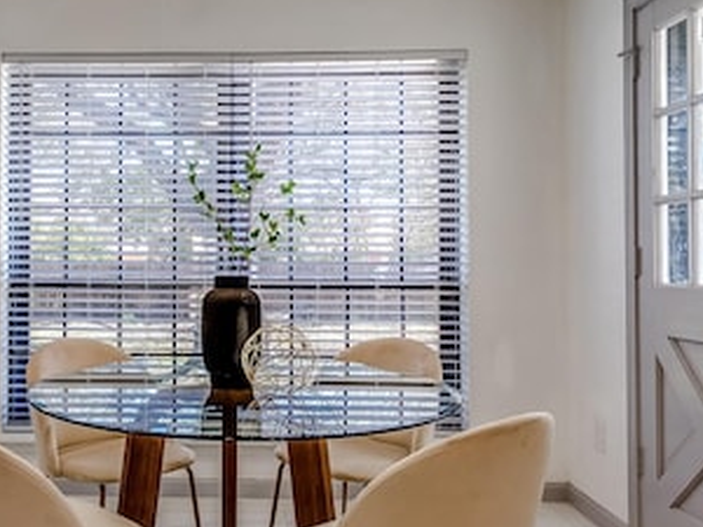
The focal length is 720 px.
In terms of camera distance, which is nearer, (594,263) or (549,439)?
(549,439)

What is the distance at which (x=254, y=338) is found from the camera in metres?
2.12

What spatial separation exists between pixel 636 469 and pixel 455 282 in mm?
1104

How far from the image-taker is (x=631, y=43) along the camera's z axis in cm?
311

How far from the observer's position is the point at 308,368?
226 centimetres

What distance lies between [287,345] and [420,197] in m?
1.61

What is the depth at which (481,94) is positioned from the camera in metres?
3.62

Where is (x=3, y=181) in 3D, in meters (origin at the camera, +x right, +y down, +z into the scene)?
(-1.71, -0.41, 3.29)

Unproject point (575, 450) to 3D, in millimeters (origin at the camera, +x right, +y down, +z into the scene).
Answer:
(1002, 870, 3596)

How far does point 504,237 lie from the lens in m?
3.64

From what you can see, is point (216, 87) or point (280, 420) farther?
point (216, 87)

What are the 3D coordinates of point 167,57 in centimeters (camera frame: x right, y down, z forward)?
(-90, -100, 340)

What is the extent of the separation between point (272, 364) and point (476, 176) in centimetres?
178

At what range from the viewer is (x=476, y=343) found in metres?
3.62

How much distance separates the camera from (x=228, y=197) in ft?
11.4

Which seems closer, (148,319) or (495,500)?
(495,500)

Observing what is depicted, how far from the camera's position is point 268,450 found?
3.44m

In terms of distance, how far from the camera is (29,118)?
3326mm

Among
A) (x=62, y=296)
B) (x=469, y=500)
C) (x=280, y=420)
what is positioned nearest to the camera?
(x=469, y=500)

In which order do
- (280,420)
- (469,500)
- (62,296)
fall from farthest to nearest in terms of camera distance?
(62,296) > (280,420) > (469,500)

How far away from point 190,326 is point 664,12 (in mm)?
2333

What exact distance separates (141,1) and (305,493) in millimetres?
2517

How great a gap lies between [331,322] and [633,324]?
1.29m
